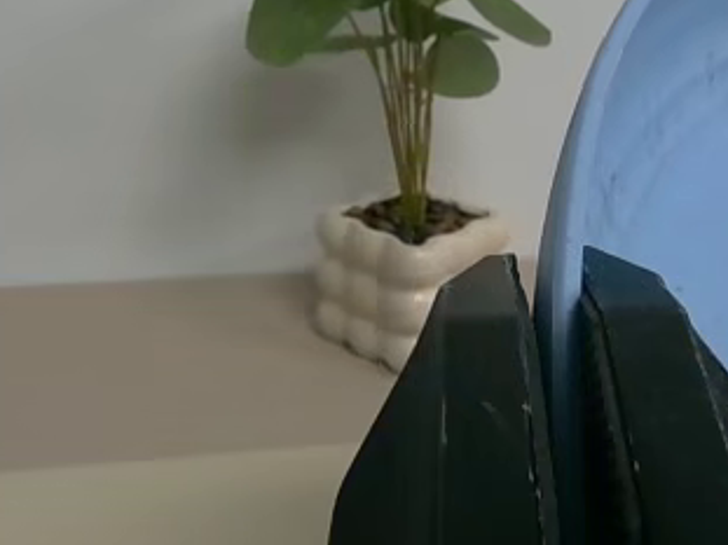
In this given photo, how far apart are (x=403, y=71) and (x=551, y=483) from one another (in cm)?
48.5

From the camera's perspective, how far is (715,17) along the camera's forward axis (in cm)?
14.3

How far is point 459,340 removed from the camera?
2.97 inches

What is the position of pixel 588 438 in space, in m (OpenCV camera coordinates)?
(0.018, 0.013, 0.075)

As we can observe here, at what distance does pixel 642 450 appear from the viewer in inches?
2.57

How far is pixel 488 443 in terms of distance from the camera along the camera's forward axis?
0.07 meters

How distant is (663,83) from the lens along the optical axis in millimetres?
136

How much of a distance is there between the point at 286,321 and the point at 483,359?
523 mm

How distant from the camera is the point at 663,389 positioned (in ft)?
0.23

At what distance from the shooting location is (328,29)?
0.46 m

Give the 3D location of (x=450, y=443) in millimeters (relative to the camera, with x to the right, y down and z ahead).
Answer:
(6, 12, 67)

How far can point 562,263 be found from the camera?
86 millimetres

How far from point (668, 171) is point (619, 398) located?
74 mm

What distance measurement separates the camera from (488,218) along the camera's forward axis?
1.806ft

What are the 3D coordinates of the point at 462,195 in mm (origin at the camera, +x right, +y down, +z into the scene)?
(70, -55, 653)
